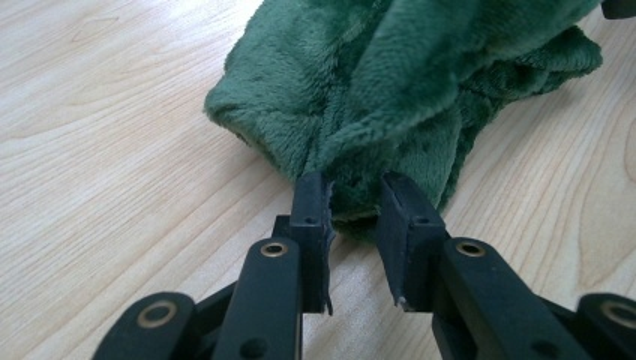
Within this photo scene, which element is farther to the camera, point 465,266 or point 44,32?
point 44,32

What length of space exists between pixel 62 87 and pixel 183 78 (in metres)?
0.069

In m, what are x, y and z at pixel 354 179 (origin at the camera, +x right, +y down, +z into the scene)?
(0.011, 0.000, 0.095)

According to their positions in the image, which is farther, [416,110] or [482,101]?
[482,101]

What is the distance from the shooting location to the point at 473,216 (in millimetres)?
132

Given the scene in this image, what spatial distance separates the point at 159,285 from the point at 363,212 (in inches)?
3.34

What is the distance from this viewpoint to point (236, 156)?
0.499 feet

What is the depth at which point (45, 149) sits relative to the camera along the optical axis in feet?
0.523

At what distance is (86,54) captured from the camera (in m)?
0.194

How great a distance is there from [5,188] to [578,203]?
0.252m

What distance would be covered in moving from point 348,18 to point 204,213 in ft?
0.309

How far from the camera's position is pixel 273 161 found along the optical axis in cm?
10.6

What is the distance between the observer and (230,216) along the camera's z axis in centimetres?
13.7

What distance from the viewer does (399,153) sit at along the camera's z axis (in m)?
0.097

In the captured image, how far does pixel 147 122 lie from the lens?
16.5 centimetres

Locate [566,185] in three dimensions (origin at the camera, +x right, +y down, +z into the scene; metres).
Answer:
(0.105, 0.002, 0.137)

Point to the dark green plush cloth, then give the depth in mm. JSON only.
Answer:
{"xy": [419, 90], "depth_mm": 87}

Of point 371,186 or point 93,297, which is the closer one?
point 371,186
